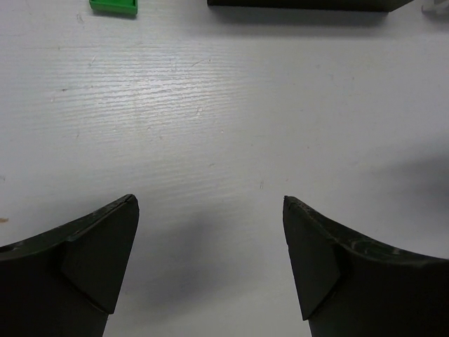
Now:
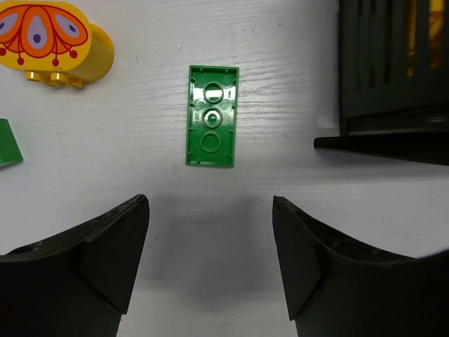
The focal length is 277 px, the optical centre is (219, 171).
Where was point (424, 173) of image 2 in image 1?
[291, 33]
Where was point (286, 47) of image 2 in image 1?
out of view
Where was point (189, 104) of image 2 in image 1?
out of view
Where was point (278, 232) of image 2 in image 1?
on the gripper
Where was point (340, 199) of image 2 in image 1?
[232, 51]
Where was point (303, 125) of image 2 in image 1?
out of view
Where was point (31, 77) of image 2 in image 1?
out of view
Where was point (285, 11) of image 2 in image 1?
out of view
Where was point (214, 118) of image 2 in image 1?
out of view
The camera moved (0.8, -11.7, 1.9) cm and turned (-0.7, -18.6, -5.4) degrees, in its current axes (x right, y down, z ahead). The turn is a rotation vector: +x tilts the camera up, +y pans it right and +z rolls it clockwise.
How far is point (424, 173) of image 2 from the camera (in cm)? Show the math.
In image 1: (291, 33)
Lens distortion: small
Corrected for the turn = (291, 33) rotated by (0.7, 18.6, 5.4) degrees = (417, 19)
Disparity in y = 19 − 173 = -154 px
Pixels from centre = 19 − 171 = -152 px
Depth = (focal length × move down − pixels from centre × move ahead) / disparity = (277 × (-11.7) − (-152) × 1.9) / (-154) = (-3240.9 − (-288.8)) / (-154) = -2952.1 / (-154) = 19.2 cm
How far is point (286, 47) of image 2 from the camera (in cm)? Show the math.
In image 1: out of view, so can't triangulate
Estimated depth ≈ 18.2 cm
